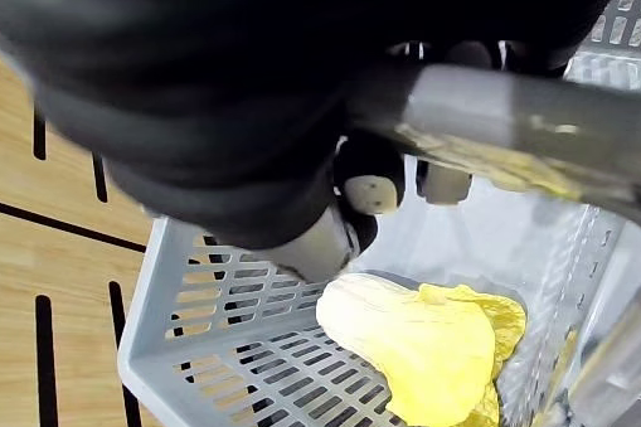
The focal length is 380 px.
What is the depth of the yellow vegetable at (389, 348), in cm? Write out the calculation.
Physical size: about 13.8 cm
Edges: (327, 332), (494, 377)
Apparent size = sqrt((494 - 327)^2 + (377 - 332)^2) = 173 px
Depth = focal length * physical size / apparent size = 380 * 13.8 / 173 = 30.3 cm
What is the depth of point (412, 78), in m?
0.061
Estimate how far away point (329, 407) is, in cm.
28.0
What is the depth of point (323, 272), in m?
0.106
